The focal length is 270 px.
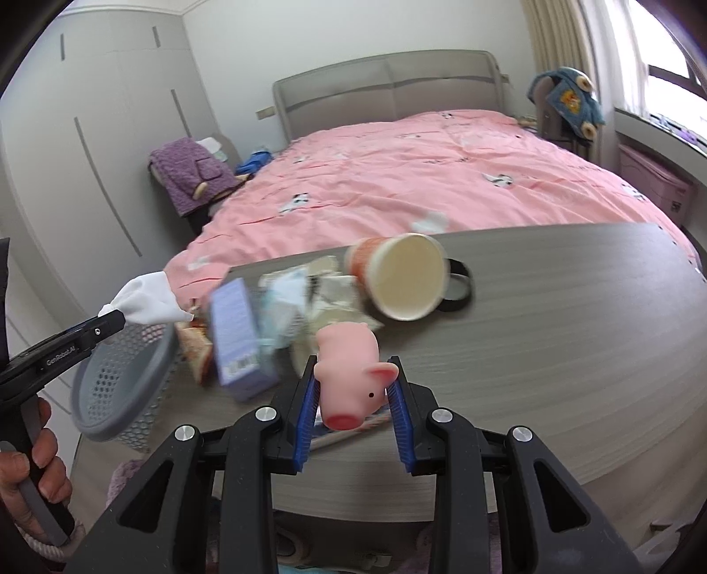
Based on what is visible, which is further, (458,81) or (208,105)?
(208,105)

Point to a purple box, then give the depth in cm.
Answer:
[236, 335], 24.0 cm

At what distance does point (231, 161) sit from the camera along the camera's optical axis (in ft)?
5.794

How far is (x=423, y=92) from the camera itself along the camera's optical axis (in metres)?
1.646

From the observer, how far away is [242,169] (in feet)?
5.501

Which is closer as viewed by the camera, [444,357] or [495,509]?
[495,509]

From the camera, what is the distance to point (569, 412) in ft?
0.465

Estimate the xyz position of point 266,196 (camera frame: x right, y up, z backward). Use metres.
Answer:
(-0.322, 0.365, -0.910)

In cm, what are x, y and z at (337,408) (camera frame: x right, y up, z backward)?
(-0.6, -4.2, -9.5)

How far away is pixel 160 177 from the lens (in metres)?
1.134

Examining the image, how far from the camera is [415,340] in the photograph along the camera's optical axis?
231 millimetres

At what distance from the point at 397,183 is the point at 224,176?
126.6cm

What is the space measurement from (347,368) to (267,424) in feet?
0.135

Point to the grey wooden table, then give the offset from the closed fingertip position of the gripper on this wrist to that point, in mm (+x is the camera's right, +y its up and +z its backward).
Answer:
(552, 331), offset (177, 4, -66)

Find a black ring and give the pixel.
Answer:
(458, 292)

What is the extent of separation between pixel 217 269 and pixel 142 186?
1328 mm

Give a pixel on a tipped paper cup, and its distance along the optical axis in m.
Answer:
(407,274), 0.221 m

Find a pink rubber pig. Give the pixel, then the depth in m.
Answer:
[350,374], 0.102 m

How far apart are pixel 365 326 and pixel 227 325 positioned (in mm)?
188

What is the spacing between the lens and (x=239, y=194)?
1028 mm

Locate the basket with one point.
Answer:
[128,388]

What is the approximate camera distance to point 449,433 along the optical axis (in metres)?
0.067

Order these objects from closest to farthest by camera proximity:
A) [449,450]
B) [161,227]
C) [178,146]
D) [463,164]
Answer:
[449,450] < [463,164] < [178,146] < [161,227]
